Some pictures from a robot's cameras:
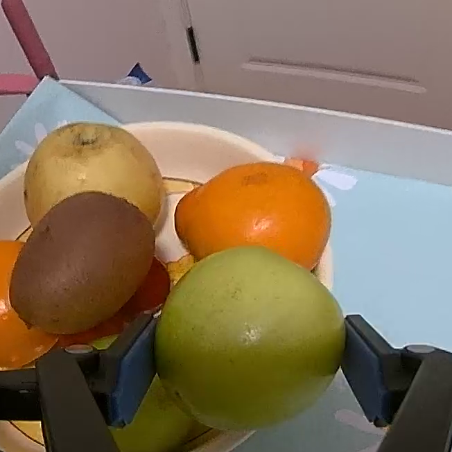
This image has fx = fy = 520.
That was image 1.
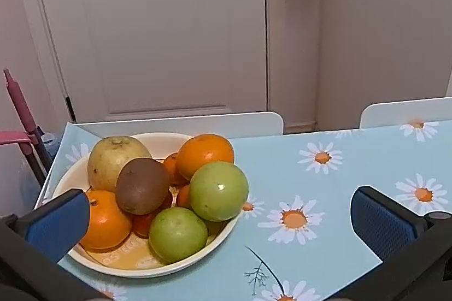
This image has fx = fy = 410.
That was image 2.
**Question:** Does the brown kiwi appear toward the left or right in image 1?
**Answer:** left

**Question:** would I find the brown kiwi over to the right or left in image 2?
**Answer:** left

